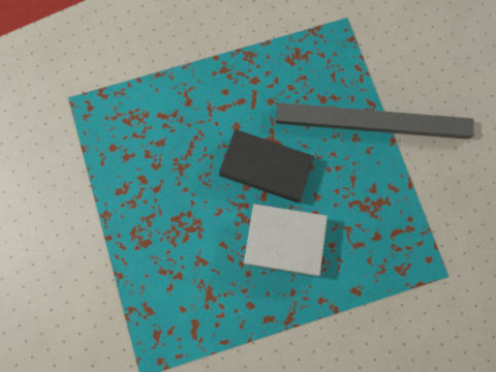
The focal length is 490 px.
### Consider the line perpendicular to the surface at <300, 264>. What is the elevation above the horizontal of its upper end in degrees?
90

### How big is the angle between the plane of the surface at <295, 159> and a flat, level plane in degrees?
0

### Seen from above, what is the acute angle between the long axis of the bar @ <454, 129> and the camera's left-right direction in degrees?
4

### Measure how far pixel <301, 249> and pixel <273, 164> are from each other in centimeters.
10.6

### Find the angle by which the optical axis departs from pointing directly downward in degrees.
12

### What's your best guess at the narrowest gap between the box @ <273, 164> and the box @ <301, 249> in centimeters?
1.4

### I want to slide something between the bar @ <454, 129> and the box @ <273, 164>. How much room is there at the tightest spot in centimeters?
3.1

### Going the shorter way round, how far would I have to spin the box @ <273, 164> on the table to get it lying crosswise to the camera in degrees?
19

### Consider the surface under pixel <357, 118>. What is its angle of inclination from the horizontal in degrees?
0

